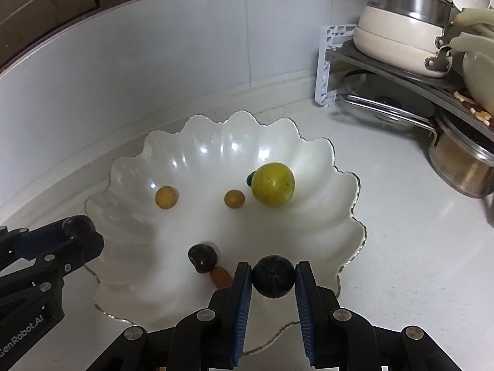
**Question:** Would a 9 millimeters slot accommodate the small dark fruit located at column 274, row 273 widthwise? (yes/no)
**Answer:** No

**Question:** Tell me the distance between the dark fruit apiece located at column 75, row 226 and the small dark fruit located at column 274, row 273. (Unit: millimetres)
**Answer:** 136 millimeters

